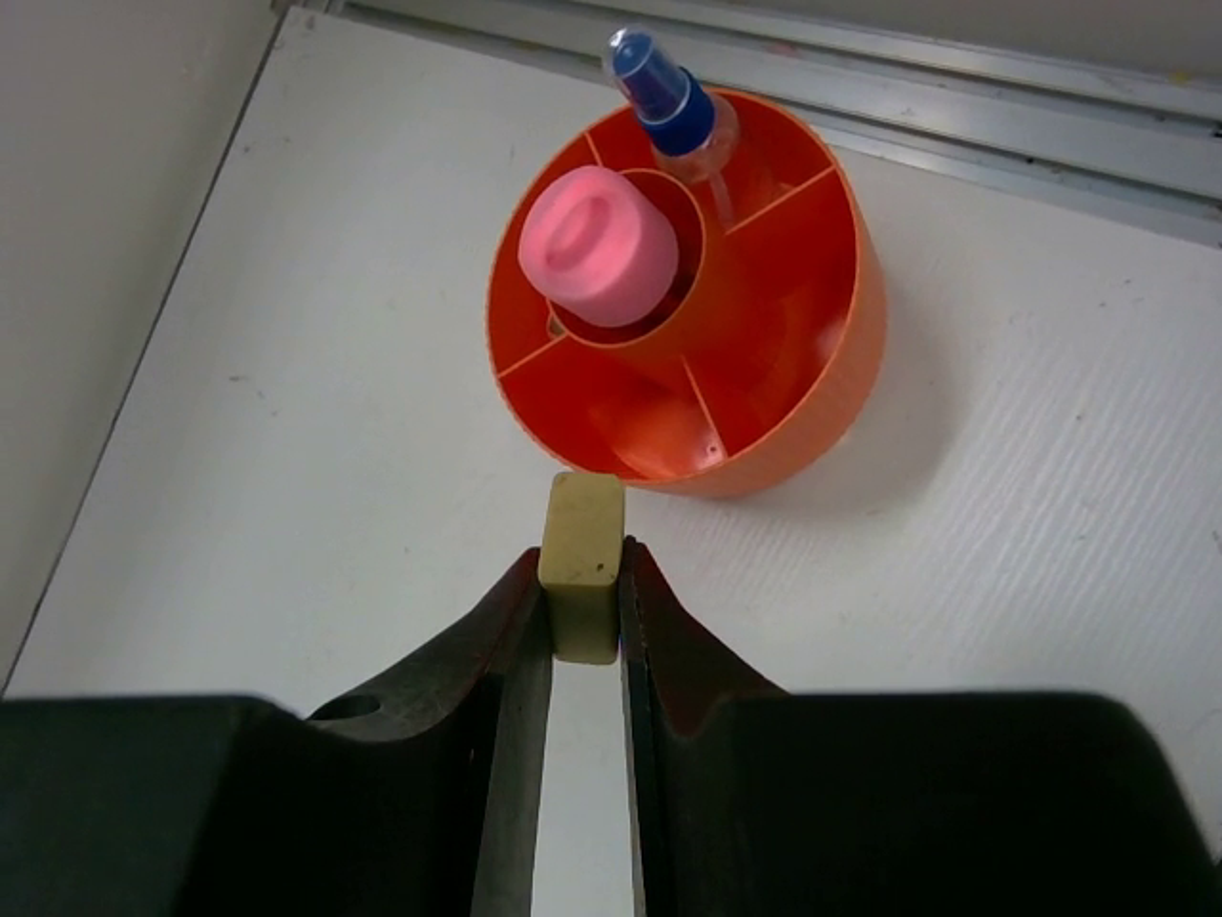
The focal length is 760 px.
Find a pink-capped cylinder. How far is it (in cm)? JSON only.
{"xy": [596, 247], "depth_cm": 21.8}
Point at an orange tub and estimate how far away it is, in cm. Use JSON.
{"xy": [718, 396], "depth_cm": 27.3}
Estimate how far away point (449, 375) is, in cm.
43.8
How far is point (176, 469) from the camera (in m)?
0.548
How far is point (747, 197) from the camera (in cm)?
27.9
